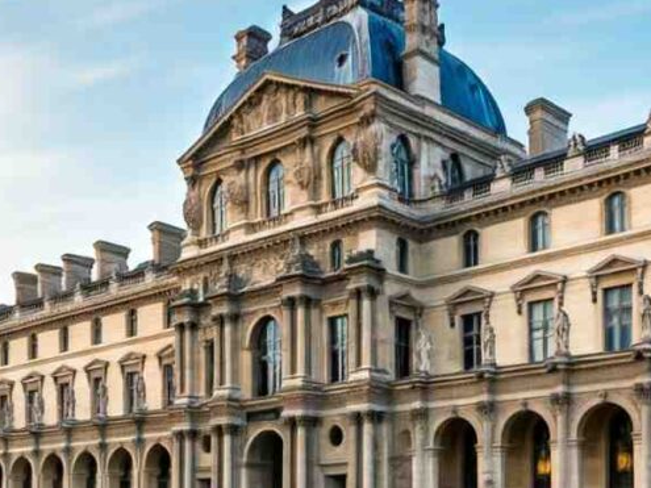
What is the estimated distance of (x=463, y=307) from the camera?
49009 mm

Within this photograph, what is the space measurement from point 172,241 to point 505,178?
957 inches

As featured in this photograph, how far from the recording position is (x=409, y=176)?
2028 inches

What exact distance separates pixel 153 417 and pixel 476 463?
19.5 m

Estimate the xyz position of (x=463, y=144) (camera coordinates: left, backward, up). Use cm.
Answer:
(-553, -5414, 400)

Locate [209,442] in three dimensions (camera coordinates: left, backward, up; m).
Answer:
(4.76, -54.79, -8.18)

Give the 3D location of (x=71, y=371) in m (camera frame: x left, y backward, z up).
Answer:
(13.18, -68.98, -6.62)

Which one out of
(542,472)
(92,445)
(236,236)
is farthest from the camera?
(92,445)

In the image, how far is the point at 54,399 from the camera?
70132 mm

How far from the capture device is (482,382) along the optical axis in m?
45.2

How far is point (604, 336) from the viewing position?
44.5m

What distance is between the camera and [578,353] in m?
45.2

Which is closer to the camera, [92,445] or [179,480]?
[179,480]

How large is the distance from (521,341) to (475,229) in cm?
474

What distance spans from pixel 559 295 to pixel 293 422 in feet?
36.1

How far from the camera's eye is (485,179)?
49.8 meters

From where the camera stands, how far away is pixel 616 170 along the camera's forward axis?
146 feet

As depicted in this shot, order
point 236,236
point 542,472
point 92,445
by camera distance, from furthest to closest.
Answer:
point 92,445 > point 236,236 > point 542,472

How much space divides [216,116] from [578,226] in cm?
1853

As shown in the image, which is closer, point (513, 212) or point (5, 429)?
point (513, 212)

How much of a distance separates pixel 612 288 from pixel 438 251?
7.80m

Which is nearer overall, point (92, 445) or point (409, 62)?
point (409, 62)

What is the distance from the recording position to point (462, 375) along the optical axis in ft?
150
